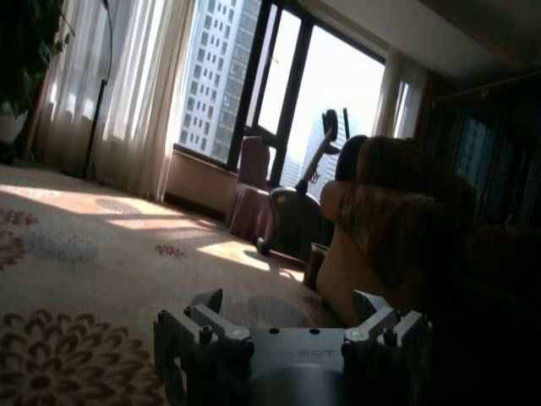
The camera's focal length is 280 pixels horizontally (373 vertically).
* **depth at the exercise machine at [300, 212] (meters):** 2.795
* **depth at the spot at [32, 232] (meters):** 1.331
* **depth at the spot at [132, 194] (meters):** 2.938
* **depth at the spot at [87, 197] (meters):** 2.231
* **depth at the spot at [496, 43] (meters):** 2.908
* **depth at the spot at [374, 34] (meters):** 3.449
